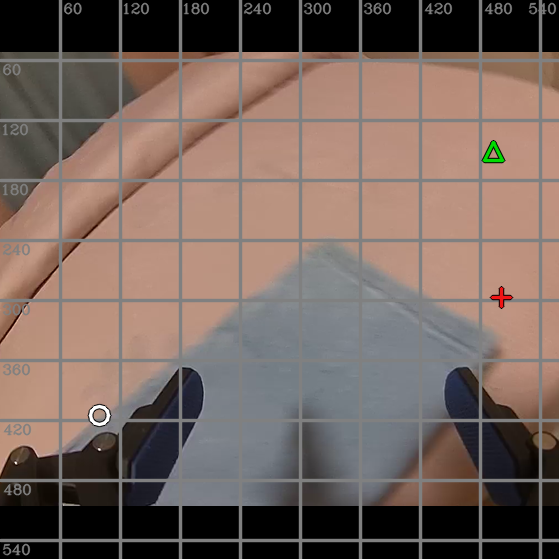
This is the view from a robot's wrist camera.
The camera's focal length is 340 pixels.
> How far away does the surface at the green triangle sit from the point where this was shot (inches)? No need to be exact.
10in
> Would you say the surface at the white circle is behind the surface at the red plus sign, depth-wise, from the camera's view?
yep
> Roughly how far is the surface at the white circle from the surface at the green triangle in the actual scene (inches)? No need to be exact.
18in
